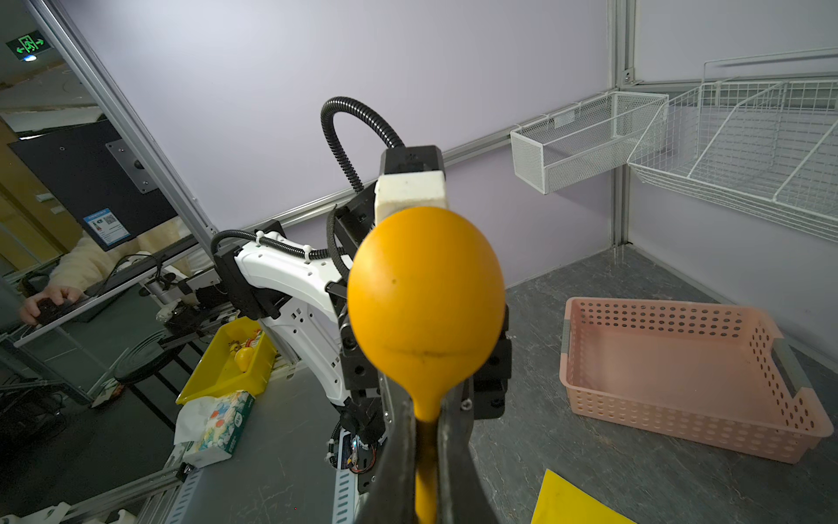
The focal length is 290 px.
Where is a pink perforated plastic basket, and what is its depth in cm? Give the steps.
Position in the image: (688, 370)
Endpoints: (683, 438), (714, 304)
Size in the image = sqrt((714 - 683)**2 + (438 - 304)**2) = 138 px
Real size ~ 23.0 cm
Depth = focal length * real size / size in the image = 290 * 23.0 / 138 = 48.3 cm
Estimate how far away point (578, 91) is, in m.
0.706
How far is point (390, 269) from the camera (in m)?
0.070
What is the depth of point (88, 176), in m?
0.636
